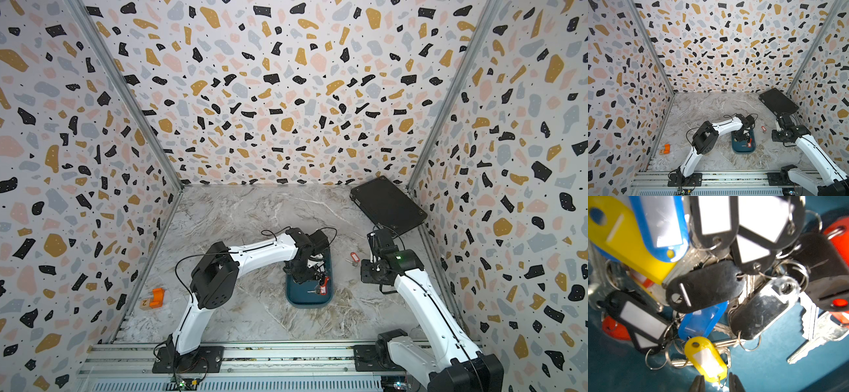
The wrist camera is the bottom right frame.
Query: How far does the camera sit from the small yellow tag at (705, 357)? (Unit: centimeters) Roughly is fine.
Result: Looks like 10 cm.
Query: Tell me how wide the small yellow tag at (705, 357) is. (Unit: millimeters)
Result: Close to 24 mm.
